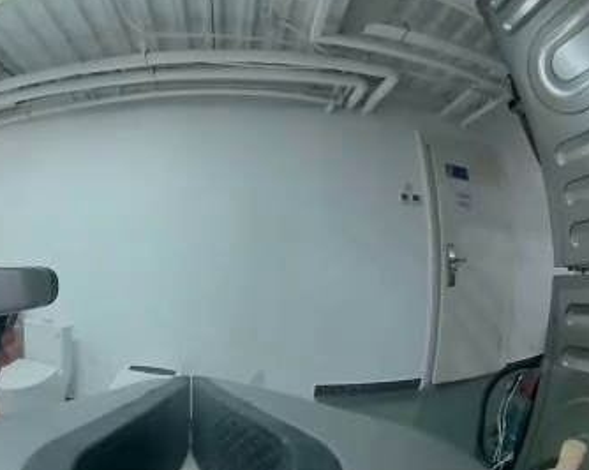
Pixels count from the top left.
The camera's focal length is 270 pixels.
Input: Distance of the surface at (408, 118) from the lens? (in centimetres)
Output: 229
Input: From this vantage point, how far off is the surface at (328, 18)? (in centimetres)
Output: 141
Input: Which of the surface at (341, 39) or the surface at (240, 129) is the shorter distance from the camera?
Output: surface at (341, 39)
